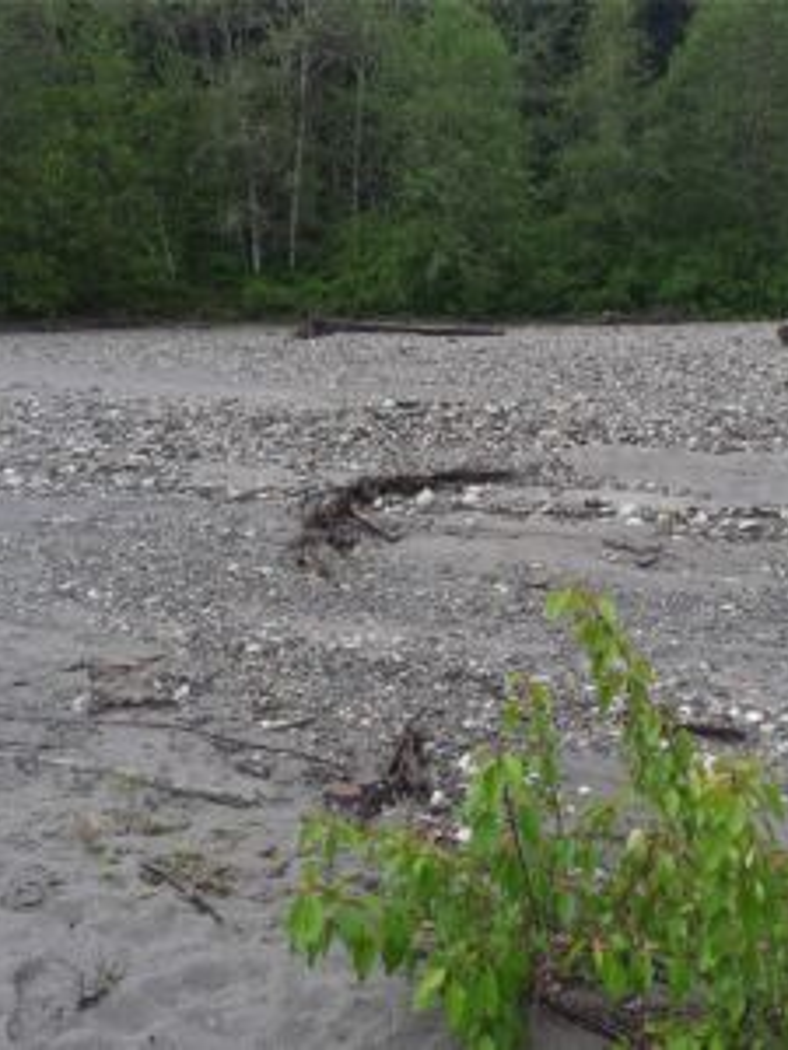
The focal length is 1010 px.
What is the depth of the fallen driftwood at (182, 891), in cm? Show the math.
Endpoints: (138, 866), (224, 917)
Actual span ≈ 25.6 cm
Span in pixels = √((224 − 138)² + (917 − 866)²) = 100 px
Distance from the camera = focal length × actual span ÷ span in pixels = 1010 × 25.6 ÷ 100 = 258.6 cm
